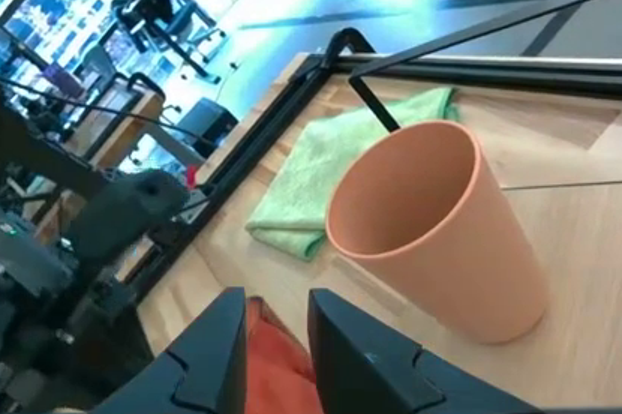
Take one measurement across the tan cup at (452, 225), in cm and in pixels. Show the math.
Real size ≈ 13.1 cm
Endpoints: (358, 160), (548, 291)
Apparent size = √((548 − 358)² + (291 − 160)²) = 231 px
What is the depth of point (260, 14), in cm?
478.2
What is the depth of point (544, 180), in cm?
38.5
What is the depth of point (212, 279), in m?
0.668
